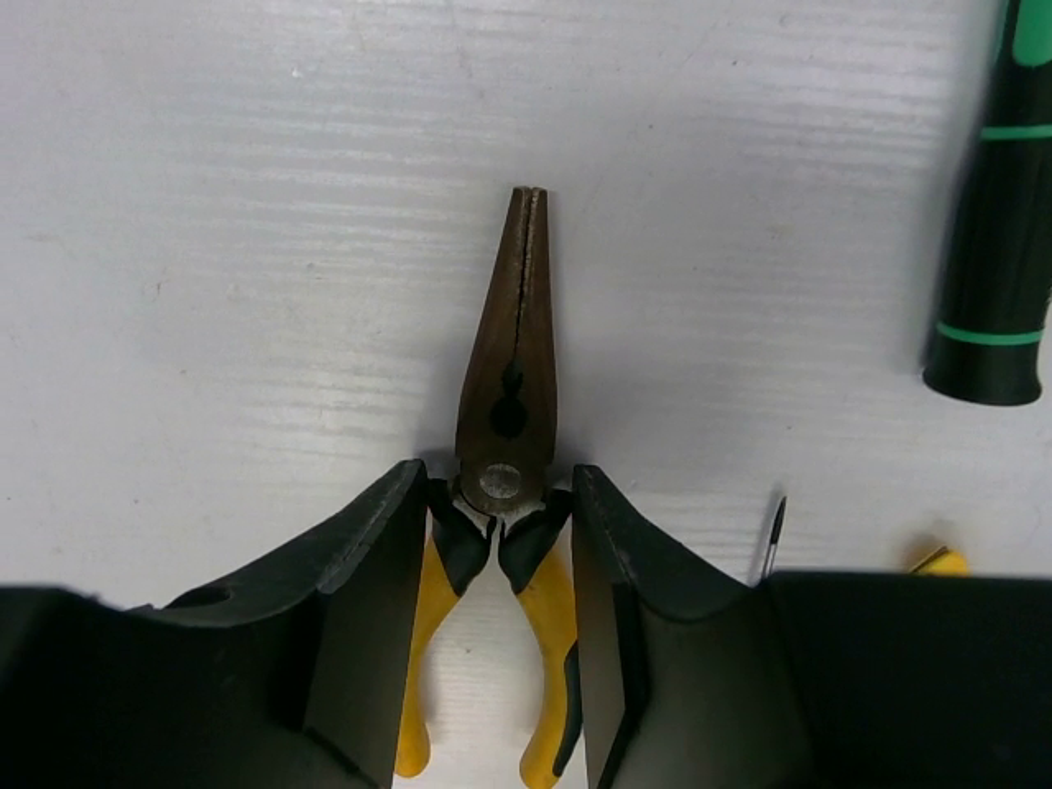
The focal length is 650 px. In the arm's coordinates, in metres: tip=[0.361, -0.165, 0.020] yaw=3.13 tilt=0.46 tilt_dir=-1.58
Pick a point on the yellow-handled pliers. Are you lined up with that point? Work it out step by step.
Yellow-handled pliers: at (513, 329)
Where the gripper would land: (495, 478)
Offset right in the image ≈ 0.005 m
Offset up in the image ≈ 0.039 m
Image right, in the arm's axes = (cos(yaw), sin(yaw)) = (cos(3.13), sin(3.13)) = (-1.000, 0.012)
Image up, in the arm's axes = (-sin(yaw), cos(yaw)) = (-0.012, -1.000)
Move = offset right × image right + offset up × image up = 0.005 × (-1.000, 0.012) + 0.039 × (-0.012, -1.000) = (-0.005, -0.039) m
Goal = tip + move = (0.361, -0.165) + (-0.005, -0.039) = (0.356, -0.204) m
Length of the move = √((-0.005)² + (-0.039)²) = 0.039 m
Lined up (within 0.02 m)? 0.039 ≥ 0.02, so no
